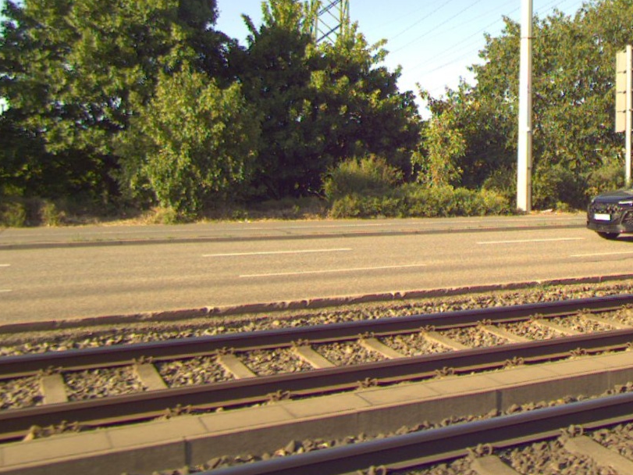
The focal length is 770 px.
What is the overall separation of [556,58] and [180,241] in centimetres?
2237

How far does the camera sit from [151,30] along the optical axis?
926 inches

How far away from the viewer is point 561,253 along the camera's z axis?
1293 centimetres

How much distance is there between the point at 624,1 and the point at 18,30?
2931 cm

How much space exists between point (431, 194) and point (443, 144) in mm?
2458

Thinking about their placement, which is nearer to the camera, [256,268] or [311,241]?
[256,268]

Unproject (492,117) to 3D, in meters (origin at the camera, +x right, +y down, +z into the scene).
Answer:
(7.66, -5.01, 32.72)

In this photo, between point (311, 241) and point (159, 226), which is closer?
point (311, 241)

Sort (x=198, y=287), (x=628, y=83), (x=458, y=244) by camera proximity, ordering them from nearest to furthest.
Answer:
(x=198, y=287), (x=458, y=244), (x=628, y=83)

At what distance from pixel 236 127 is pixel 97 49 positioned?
188 inches

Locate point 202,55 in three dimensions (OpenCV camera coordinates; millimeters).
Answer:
(-3821, -5984, 26821)

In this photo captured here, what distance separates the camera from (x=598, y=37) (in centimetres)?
3707

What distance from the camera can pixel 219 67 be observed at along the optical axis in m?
29.0

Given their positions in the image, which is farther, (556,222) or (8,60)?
(8,60)

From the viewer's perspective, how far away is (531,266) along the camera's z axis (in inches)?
442

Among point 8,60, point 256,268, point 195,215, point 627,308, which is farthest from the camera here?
point 8,60

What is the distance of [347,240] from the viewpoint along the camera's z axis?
53.6 feet

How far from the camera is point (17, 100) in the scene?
2307 centimetres

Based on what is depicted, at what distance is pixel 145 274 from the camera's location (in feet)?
37.2

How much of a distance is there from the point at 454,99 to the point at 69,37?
17.2 meters

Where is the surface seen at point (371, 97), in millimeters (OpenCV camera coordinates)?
(1962, -4727, 26813)

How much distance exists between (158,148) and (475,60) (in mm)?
19898

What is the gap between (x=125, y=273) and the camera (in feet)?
38.7
